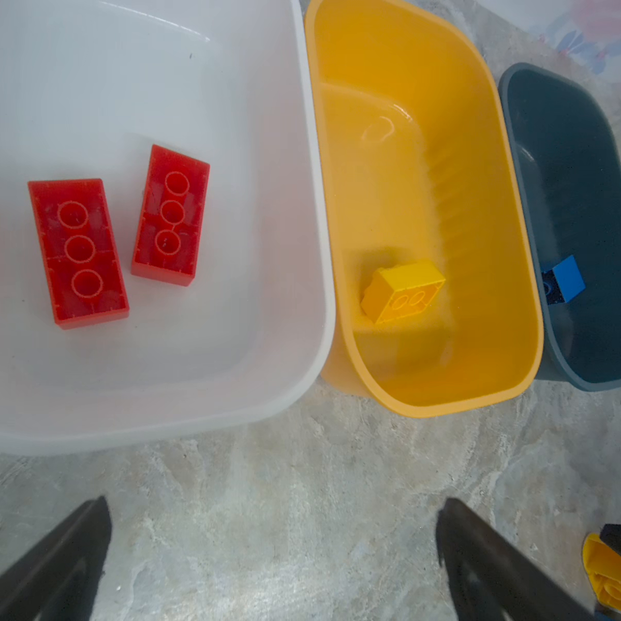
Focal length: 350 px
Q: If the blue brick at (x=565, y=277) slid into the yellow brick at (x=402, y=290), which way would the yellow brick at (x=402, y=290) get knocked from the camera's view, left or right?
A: left
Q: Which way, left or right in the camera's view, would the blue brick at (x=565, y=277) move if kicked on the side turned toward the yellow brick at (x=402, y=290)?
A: right
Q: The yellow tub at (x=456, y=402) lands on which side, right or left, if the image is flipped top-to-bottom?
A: right
